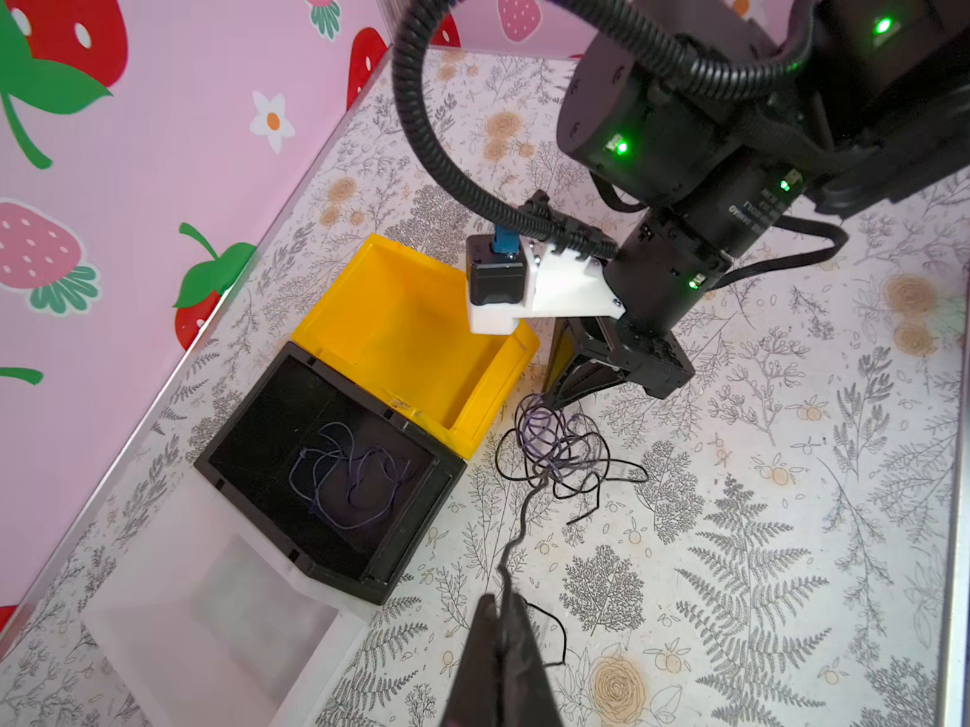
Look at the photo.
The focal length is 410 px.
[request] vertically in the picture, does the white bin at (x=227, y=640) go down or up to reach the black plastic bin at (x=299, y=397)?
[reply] up
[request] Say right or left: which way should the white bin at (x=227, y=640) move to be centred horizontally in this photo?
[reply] right
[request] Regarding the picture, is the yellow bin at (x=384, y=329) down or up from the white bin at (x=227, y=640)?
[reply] up
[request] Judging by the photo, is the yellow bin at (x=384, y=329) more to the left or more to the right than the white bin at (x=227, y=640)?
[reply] right
